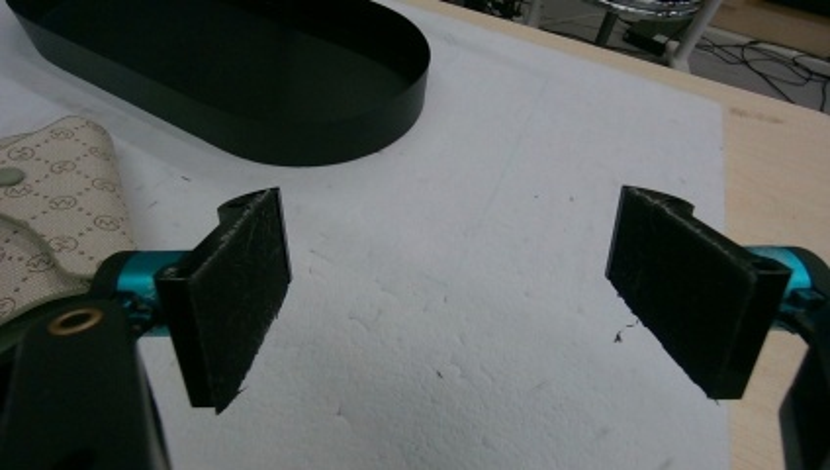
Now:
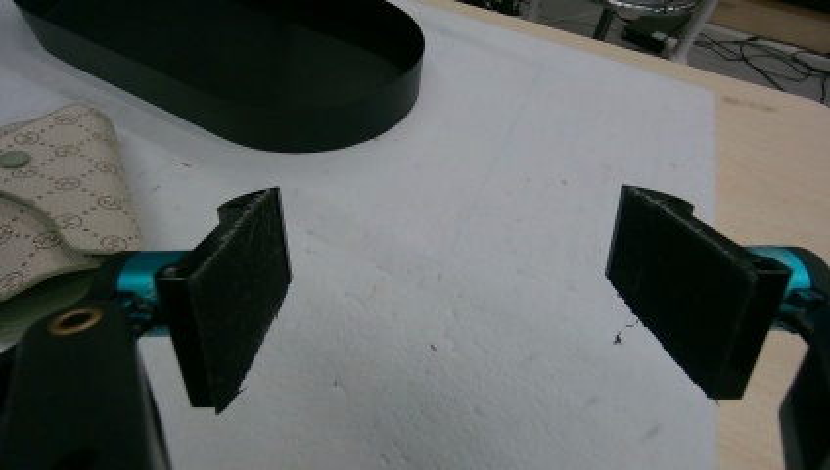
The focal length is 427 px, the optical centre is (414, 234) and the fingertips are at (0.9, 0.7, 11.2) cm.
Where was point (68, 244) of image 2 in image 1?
[63, 269]
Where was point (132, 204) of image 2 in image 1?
[129, 222]
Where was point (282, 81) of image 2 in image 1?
[285, 90]
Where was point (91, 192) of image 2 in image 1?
[87, 212]
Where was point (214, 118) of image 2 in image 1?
[214, 130]
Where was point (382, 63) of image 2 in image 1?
[388, 73]
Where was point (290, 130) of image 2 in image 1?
[293, 144]
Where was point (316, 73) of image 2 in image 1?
[319, 82]
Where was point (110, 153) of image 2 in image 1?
[107, 169]
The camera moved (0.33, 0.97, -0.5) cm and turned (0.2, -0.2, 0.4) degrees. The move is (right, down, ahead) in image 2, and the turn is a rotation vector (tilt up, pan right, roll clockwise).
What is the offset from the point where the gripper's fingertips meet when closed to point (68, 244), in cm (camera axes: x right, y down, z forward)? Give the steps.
Same point in image 1: (63, 269)
Lens distortion: small
Corrected for the turn = (63, 269) rotated by (-0.2, 0.2, -0.4) degrees = (66, 273)
Disparity in y = 273 − 244 = 29 px
Pixels from centre = 273 − 234 = 39 px
Depth = (focal length × move down − pixels from centre × move ahead) ÷ disparity = (427 × 0.97 − 39 × (-0.5)) ÷ 29 = (414.19 − (-19.5)) ÷ 29 = 433.69 ÷ 29 = 15.0 cm
Right of the camera ≈ -12.3 cm
Down from the camera ≈ 0.4 cm
From the fingertips = (right, down, depth) − fingertips = (-12.3, 0.4, 15.0) − (0.9, 0.7, 11.2) = (-13.2, -0.3, 3.8) cm
Would the fingertips close on that exact spot? no
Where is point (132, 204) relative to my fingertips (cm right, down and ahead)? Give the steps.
Same point in image 1: (129, 222)
Lens distortion: small
Corrected for the turn = (129, 222) rotated by (-0.2, 0.2, -0.4) degrees = (131, 225)
Disparity in y = 225 − 204 = 21 px
Pixels from centre = 225 − 234 = -9 px
Depth = (focal length × move down − pixels from centre × move ahead) ÷ disparity = (427 × 0.97 − (-9) × (-0.5)) ÷ 21 = (414.19 − 4.5) ÷ 21 = 409.69 ÷ 21 = 19.5 cm
Right of the camera = (x − centre x) × depth ÷ focal length = (132 − 414) × 19.5 ÷ 427 = -12.9 cm
Down from the camera = (y − centre y) × depth ÷ focal length = (204 − 234) × 19.5 ÷ 427 = -1.4 cm
From the fingertips = (right, down, depth) − fingertips = (-12.9, -1.4, 19.5) − (0.9, 0.7, 11.2) = (-13.8, -2.1, 8.3) cm
Would the fingertips close on that exact spot? no
